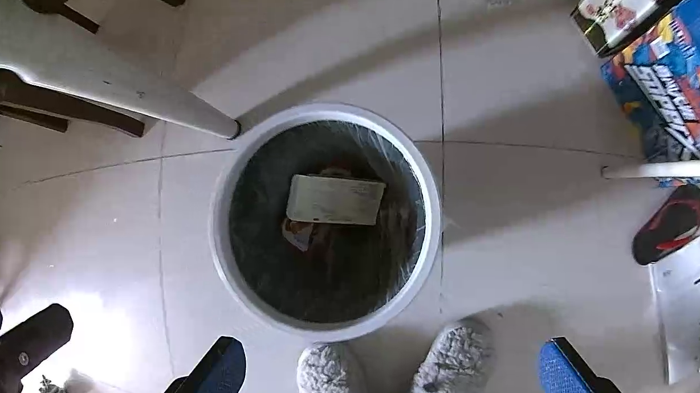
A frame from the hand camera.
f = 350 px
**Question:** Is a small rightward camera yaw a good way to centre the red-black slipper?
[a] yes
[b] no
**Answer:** [a] yes

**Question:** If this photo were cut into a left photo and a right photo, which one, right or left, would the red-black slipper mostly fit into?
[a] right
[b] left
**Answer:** [a] right

